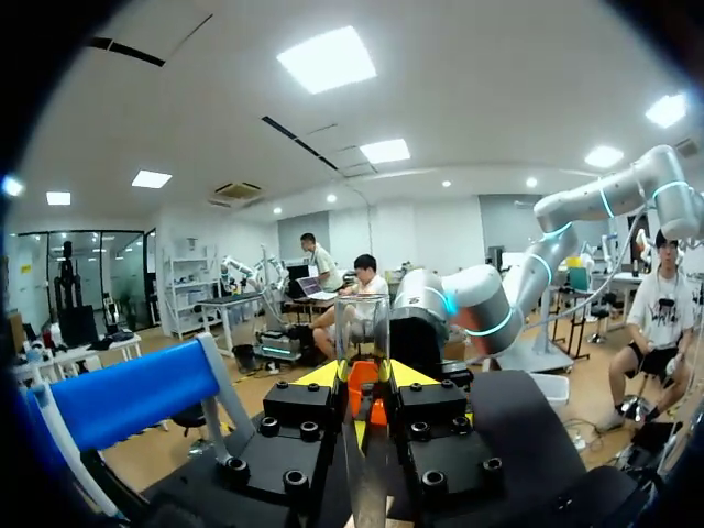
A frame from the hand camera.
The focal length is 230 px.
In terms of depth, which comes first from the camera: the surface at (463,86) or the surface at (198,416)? the surface at (198,416)
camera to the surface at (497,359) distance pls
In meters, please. roughly 1.95 meters
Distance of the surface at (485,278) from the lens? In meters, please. roughly 0.36 meters
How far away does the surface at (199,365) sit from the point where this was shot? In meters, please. roughly 0.21 meters
